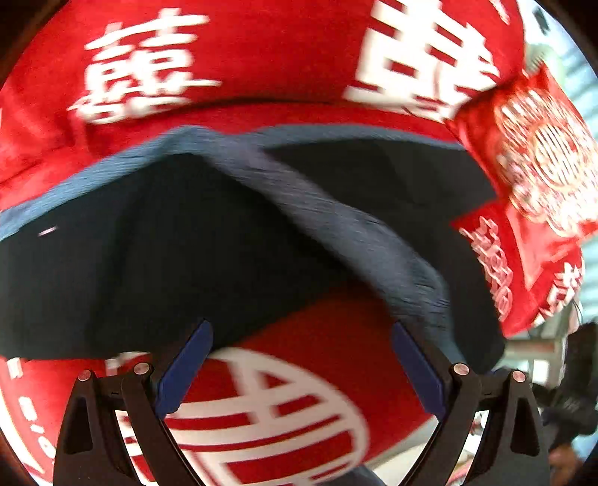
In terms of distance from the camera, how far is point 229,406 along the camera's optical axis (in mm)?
141

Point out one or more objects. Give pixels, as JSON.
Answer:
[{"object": "grey-blue ribbed waistband", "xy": [336, 232]}]

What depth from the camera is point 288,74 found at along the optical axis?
0.218m

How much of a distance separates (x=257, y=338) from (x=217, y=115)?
0.855 feet

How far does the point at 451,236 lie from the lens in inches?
10.15

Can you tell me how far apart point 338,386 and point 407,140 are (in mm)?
340

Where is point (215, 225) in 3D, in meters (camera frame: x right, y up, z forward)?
(-0.074, 0.025, 0.189)

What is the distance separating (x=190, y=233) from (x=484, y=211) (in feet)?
1.429

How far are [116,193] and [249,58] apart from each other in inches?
8.05

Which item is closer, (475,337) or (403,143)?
(475,337)

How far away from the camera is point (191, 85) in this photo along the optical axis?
186 mm

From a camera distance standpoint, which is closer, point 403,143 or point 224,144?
point 224,144

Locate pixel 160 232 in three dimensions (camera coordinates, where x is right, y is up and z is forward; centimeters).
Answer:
(-12.3, 1.9, 17.5)

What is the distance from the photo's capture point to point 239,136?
9.07 inches

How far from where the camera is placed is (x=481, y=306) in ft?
0.793

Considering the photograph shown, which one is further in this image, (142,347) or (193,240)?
(193,240)

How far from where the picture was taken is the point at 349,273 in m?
0.203

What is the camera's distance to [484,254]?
10.76 inches
